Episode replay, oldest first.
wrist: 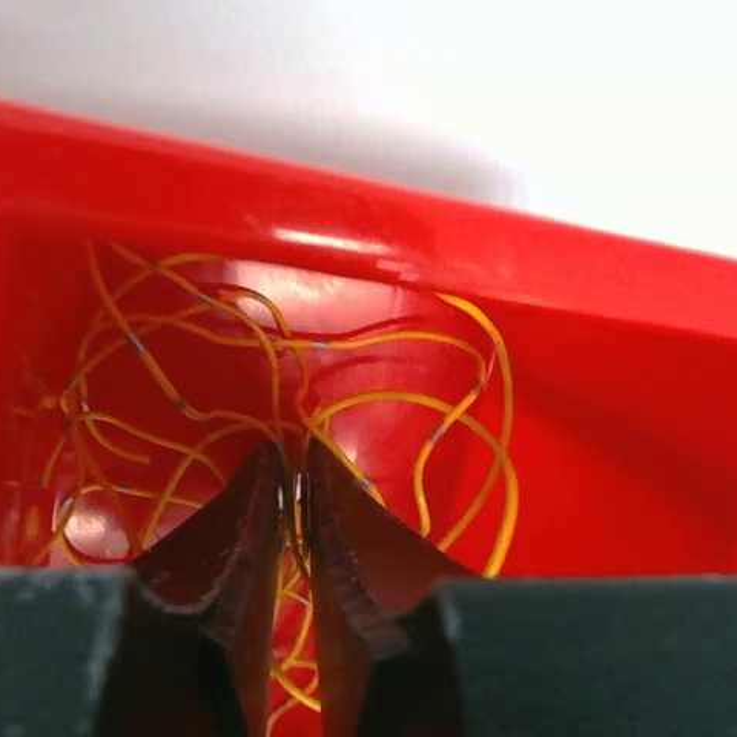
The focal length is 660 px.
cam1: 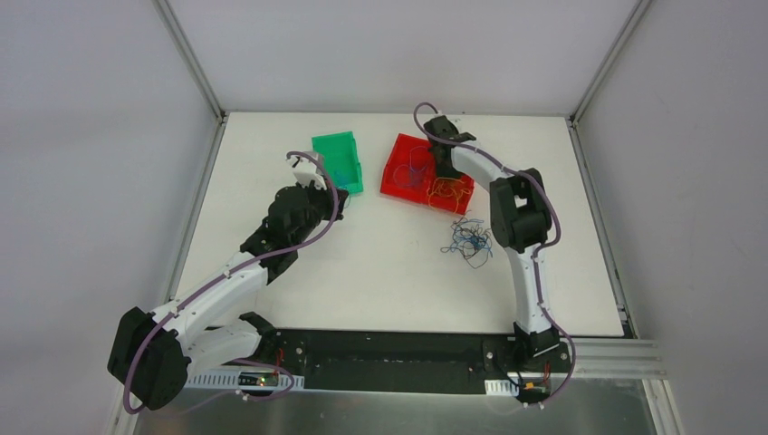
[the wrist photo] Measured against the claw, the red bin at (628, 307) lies right.
